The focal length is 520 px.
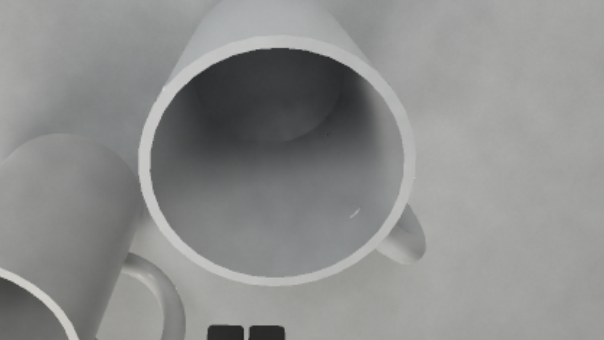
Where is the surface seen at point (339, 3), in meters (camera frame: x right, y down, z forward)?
(0.015, -0.070, 0.221)

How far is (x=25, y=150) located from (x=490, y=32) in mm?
209

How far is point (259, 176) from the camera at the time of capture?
21.0cm

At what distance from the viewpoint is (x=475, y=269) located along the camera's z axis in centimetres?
28.7

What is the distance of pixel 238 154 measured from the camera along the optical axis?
22.2 centimetres

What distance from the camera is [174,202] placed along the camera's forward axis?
0.501 ft

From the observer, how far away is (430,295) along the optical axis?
29.2cm

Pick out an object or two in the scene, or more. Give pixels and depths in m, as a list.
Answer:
- mug [279, 147]: 0.237 m

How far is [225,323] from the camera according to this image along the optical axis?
29.1 cm

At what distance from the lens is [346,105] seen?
0.22 meters

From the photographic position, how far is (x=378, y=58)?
0.763 ft

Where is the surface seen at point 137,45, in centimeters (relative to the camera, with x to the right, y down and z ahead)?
(-7.2, -5.4, 22.1)
